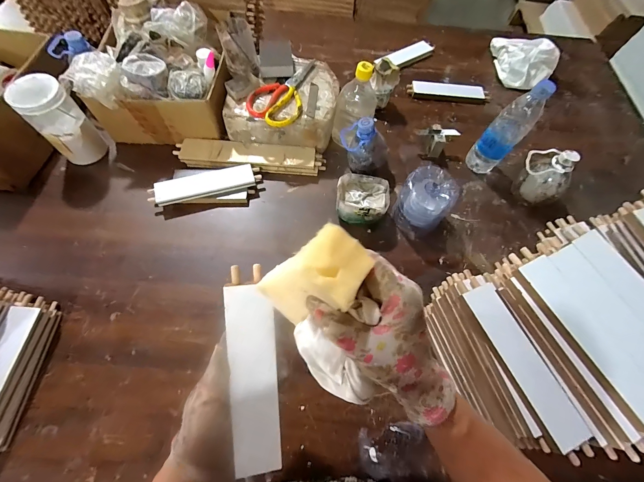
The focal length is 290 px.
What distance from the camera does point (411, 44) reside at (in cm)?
83.4

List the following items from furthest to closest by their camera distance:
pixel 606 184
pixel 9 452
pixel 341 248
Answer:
pixel 606 184 → pixel 9 452 → pixel 341 248

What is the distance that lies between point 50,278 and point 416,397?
2.035 ft

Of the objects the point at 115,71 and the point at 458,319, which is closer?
the point at 458,319

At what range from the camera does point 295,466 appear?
0.414 m

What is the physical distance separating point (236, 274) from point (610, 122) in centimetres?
109.1

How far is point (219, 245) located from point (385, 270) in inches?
16.14

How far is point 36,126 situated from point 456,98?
92.6 centimetres

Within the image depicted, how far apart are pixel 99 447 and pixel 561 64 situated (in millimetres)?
1407

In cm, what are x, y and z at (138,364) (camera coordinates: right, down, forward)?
(-29.2, 19.7, 45.7)

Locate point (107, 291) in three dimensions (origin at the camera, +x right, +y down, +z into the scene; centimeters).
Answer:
(-37.8, 8.9, 50.5)

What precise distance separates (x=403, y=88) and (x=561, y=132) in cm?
43.5

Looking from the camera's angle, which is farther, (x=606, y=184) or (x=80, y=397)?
(x=606, y=184)

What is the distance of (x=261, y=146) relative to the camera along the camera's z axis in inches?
24.37

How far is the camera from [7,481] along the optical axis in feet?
1.259

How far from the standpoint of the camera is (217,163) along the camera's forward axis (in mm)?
606

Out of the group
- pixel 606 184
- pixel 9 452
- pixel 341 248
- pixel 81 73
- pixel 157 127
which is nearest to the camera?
pixel 341 248

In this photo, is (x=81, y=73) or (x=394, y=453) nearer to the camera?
(x=394, y=453)

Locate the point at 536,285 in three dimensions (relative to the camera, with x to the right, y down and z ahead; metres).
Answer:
(0.259, 0.054, 0.345)

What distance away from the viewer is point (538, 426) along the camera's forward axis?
12.83 inches

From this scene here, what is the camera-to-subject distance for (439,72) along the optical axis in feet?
2.637

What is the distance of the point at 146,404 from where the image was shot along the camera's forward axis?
1.426 feet

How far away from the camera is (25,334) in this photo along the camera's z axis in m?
0.424
